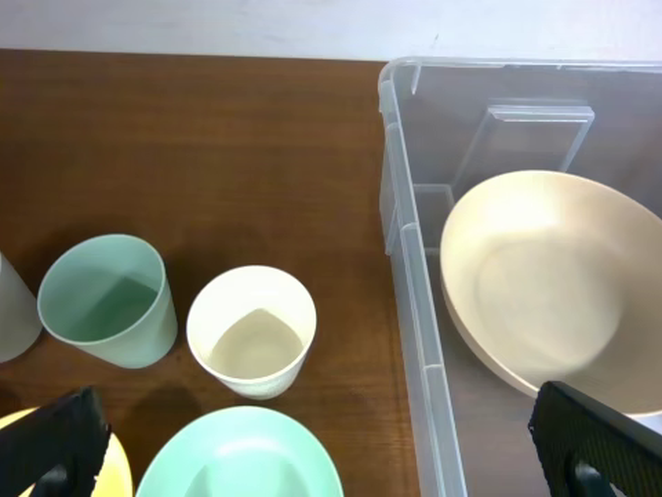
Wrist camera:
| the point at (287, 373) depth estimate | 26.9cm |
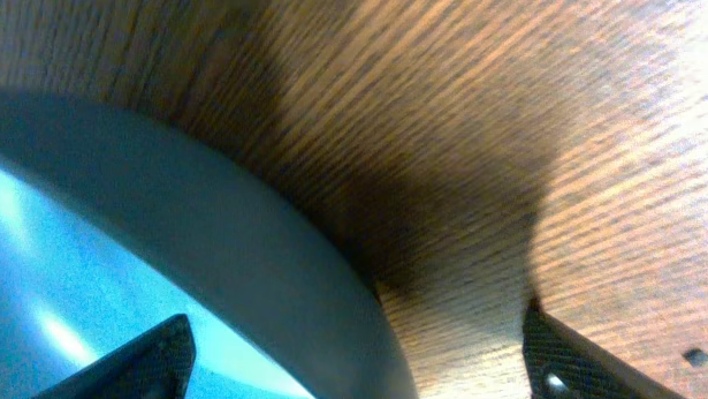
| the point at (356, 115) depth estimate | 8.3cm |
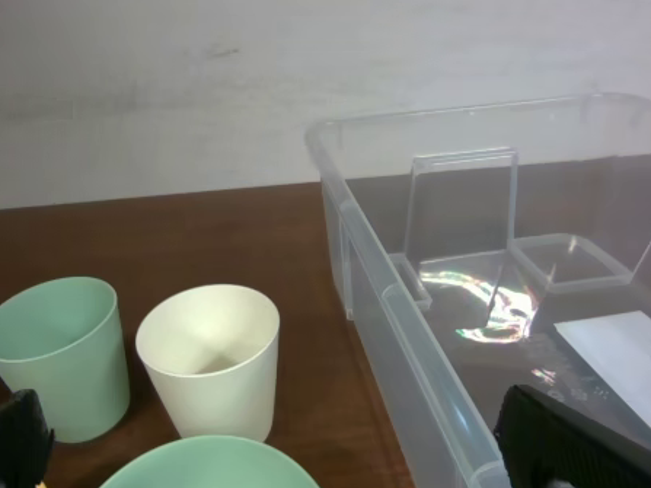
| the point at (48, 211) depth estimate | 58.6cm |
